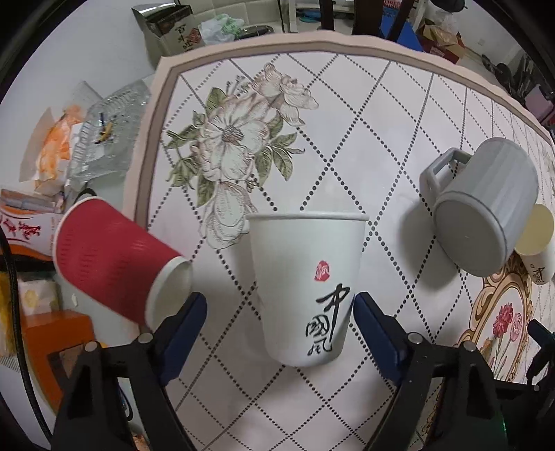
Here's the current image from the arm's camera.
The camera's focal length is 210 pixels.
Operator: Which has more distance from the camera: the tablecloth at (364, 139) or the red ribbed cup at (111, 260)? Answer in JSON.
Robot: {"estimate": "tablecloth"}
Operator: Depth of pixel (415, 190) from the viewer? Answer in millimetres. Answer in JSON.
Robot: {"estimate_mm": 159}
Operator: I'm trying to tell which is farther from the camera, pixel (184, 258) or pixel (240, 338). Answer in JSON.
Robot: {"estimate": "pixel (240, 338)"}
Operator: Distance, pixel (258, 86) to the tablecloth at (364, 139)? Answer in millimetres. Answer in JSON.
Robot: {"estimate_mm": 121}
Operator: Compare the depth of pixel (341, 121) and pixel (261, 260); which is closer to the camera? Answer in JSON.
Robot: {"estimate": "pixel (261, 260)"}
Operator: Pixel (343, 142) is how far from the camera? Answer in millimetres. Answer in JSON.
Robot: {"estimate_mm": 169}
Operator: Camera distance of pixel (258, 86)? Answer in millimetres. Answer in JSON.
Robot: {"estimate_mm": 182}
